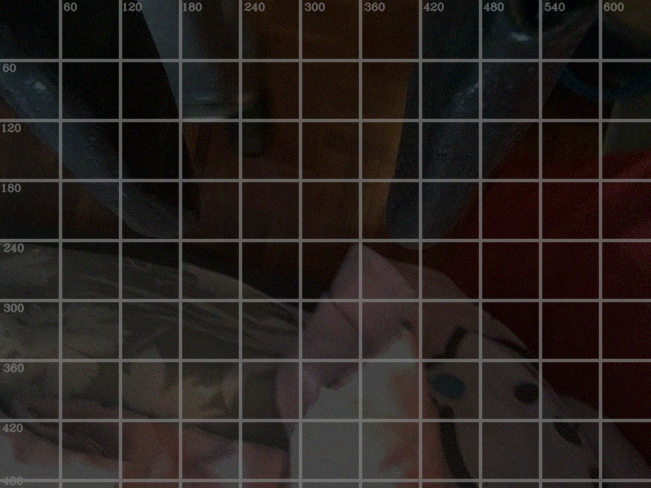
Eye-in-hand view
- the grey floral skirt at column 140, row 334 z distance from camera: 30.5 cm.
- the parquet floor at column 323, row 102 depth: 76.3 cm.
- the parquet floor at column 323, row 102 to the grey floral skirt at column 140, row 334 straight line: 58.2 cm.
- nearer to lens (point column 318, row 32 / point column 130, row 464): Point column 130, row 464.
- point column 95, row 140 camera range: 6.2 cm.
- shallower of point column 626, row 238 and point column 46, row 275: Point column 46, row 275.
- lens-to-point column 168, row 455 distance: 22.5 cm.
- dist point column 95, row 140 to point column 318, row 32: 78.5 cm.
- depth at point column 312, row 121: 76.4 cm.
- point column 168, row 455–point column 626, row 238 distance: 43.4 cm.
